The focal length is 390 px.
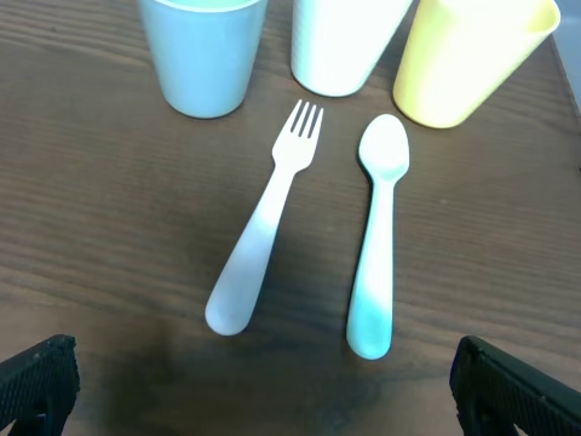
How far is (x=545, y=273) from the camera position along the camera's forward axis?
0.791 ft

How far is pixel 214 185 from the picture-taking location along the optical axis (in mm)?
232

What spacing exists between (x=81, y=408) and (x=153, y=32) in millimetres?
187

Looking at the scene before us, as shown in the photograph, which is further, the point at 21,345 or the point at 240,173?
the point at 240,173

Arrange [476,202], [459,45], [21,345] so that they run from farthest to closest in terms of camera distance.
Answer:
[476,202] → [459,45] → [21,345]

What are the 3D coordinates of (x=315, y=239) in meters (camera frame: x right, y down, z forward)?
(0.013, 0.012, 0.225)

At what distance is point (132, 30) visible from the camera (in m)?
0.295

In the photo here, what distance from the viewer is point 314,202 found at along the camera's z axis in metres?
0.238

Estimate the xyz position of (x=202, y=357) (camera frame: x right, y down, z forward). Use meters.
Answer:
(-0.041, 0.065, 0.180)

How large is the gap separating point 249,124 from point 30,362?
21.1 cm

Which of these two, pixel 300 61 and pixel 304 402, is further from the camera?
pixel 300 61

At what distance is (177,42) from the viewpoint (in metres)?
0.201

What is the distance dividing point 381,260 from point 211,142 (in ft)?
0.417

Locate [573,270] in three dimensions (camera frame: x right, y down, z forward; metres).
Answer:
(0.167, 0.031, 0.245)

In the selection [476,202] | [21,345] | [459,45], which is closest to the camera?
[21,345]

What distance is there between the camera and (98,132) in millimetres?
238

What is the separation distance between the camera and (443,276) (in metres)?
0.227

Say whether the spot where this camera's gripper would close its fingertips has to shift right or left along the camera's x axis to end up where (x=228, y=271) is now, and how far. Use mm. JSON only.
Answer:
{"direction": "left", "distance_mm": 24}

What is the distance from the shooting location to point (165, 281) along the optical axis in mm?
196

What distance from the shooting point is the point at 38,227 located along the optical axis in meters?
0.198

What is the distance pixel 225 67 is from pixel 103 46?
126mm

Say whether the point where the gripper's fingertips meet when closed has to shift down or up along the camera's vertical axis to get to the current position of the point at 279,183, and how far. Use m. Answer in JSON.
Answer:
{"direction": "up", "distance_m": 0.055}

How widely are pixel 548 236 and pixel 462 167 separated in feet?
0.218

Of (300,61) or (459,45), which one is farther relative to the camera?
(300,61)

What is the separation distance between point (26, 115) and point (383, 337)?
0.249m

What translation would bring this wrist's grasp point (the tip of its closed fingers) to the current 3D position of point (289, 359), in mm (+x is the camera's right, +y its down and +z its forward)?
(8, 33, 93)

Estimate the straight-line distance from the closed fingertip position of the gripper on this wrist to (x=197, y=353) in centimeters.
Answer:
9.7
